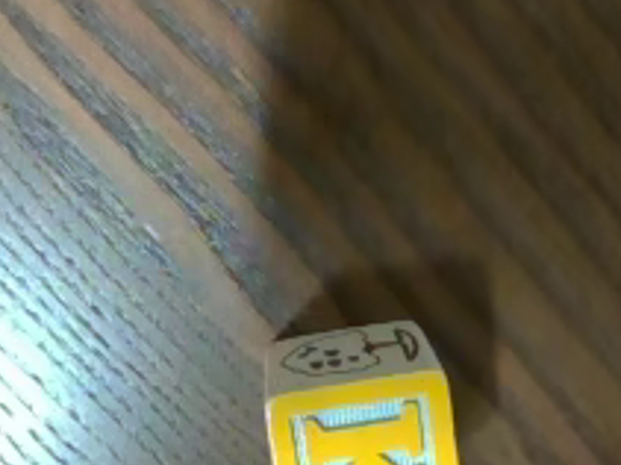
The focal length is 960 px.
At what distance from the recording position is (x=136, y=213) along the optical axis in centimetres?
17.6

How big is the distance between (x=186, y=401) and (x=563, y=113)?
8.9 centimetres

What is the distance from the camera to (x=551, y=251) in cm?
18.1

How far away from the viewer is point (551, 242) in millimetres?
180

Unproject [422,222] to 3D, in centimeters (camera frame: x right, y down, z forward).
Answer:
(2.1, -0.2, 17.8)

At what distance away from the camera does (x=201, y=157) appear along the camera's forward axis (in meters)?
0.17

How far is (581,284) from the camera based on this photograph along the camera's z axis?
18.2cm

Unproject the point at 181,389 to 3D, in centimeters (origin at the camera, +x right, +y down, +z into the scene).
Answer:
(-2.5, 3.0, 18.2)

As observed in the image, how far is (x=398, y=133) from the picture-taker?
0.17 meters

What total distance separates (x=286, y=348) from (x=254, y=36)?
5.6cm

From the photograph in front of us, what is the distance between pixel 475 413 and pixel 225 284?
0.06 m

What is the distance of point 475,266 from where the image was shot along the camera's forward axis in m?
0.18

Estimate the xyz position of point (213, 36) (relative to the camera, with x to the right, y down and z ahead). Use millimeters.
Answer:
(-17, -34, 170)

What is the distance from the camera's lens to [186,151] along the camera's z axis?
0.570 ft

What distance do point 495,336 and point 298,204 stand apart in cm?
4.6

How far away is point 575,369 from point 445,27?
70 millimetres

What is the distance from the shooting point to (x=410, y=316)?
7.15 inches
